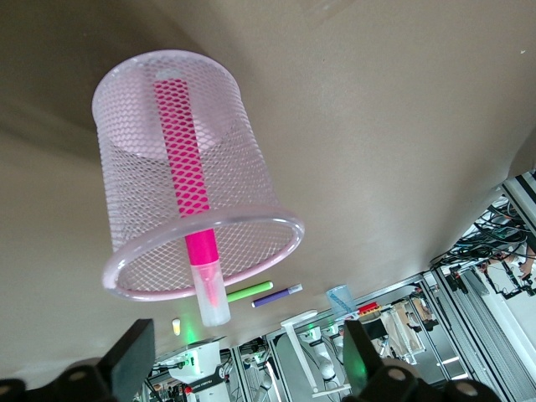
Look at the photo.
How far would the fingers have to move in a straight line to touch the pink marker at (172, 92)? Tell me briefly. The separation between the fingertips and the pink marker at (172, 92) measures 11.8 centimetres.
